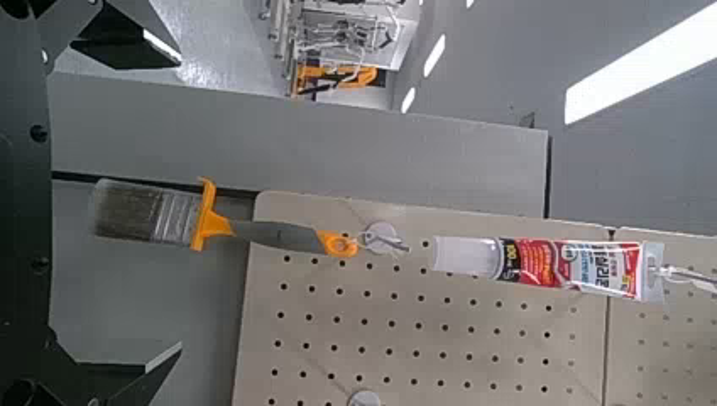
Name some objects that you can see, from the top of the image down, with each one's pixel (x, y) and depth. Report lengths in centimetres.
- metal pegboard hook: [381, 239]; 36.7 cm
- beige pegboard: [317, 330]; 37.7 cm
- beige pegboard: [656, 356]; 40.7 cm

